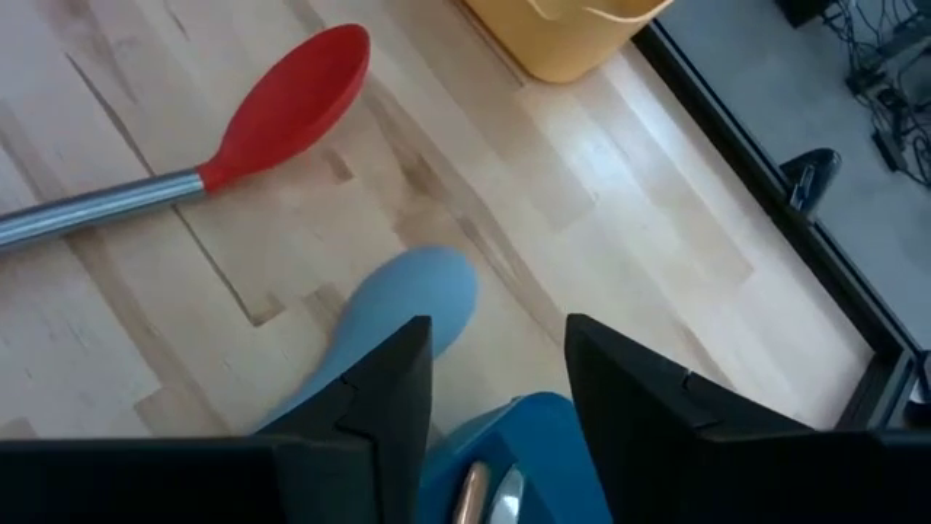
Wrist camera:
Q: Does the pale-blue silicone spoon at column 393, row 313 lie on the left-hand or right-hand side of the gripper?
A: left
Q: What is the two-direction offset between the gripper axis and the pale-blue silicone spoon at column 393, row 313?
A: 0.046m to the left; 0.055m down
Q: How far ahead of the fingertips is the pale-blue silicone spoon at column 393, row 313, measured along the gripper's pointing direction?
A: approx. 0.121m
